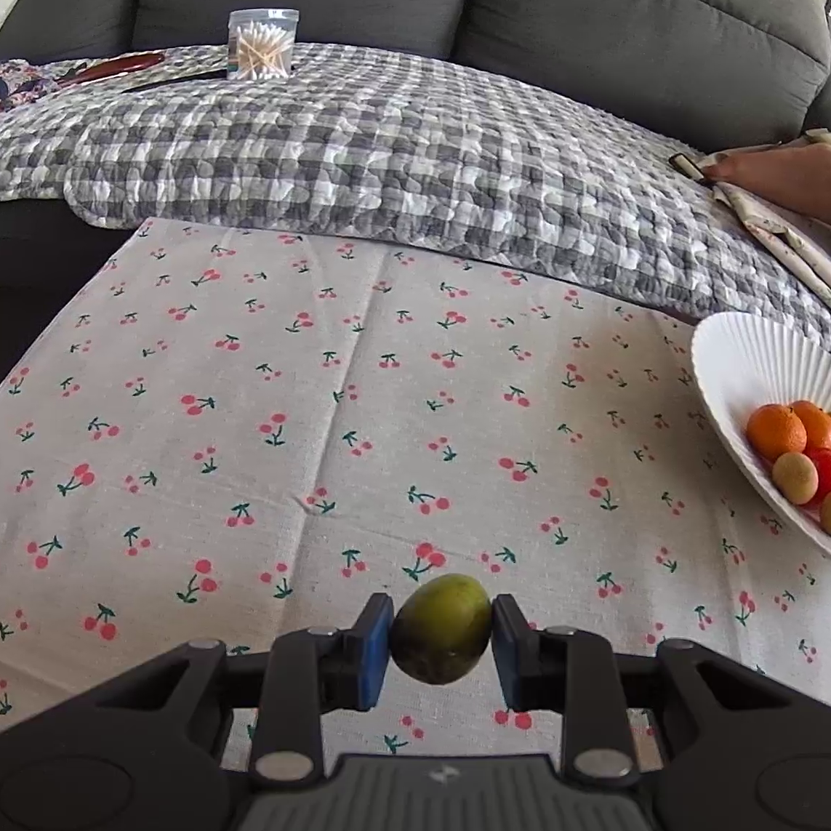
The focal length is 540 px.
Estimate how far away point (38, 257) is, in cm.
33.7
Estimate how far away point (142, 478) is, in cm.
20.4
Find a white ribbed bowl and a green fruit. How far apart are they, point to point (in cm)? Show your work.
White ribbed bowl: at (750, 363), depth ≈ 31.3 cm
Green fruit: at (440, 635), depth ≈ 13.2 cm
Offset in the image plane ≈ 23.6 cm
Depth offset = 31.3 − 13.2 = 18.1 cm
Straight-line distance = √(offset in the image plane² + depth offset²) = √(23.6² + 18.1²) = 29.7 cm
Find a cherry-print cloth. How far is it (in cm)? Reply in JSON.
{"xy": [254, 432], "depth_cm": 23.1}
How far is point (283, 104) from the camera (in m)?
0.34
